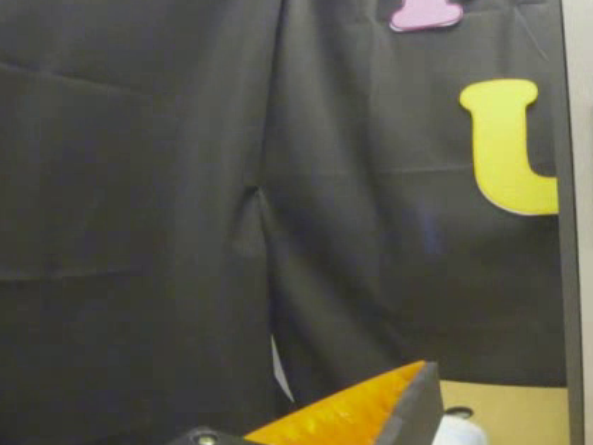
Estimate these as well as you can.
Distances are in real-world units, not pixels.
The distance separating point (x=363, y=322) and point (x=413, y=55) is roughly 76cm.
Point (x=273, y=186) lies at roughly 119cm from the camera.
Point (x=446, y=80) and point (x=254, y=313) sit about 80cm from each other.
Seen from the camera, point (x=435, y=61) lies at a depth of 95cm.
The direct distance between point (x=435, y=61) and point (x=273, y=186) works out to 54cm.
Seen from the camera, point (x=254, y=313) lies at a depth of 115cm.
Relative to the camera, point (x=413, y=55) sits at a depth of 99cm.
